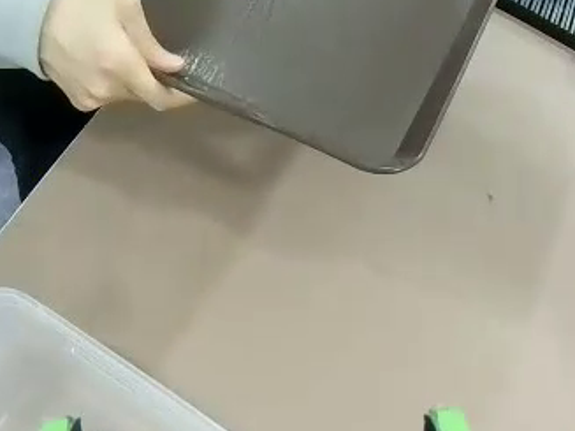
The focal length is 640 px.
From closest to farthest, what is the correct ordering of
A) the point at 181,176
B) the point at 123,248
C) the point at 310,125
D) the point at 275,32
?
1. the point at 310,125
2. the point at 275,32
3. the point at 123,248
4. the point at 181,176

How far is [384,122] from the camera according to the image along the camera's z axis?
1.454 ft

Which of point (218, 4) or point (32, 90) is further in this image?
point (32, 90)

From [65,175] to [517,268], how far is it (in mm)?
469

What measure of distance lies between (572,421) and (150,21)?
21.04 inches

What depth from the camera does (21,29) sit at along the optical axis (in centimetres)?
39.2

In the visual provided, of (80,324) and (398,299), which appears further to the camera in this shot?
(398,299)

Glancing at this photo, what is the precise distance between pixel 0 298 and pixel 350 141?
28.1cm

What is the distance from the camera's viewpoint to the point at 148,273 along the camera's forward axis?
1.873ft

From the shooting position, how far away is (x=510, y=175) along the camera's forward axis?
2.231 ft

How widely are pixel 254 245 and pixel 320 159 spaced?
0.400 ft

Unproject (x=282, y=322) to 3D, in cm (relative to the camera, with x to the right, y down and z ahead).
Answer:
(-0.4, 9.7, 56.8)

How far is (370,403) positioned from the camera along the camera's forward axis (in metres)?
0.55

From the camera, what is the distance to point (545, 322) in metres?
0.60

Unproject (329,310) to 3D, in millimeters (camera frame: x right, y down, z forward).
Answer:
(39, 87, 579)

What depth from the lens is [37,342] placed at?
0.50m

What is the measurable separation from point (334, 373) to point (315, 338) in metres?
0.04

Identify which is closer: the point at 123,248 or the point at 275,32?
the point at 275,32

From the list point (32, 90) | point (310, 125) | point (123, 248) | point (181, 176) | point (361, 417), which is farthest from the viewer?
point (32, 90)

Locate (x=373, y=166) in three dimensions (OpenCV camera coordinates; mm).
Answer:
(56, -32, 412)

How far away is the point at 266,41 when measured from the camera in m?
0.48

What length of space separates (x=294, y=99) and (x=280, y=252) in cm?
19.1

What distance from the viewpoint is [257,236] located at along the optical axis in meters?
0.60
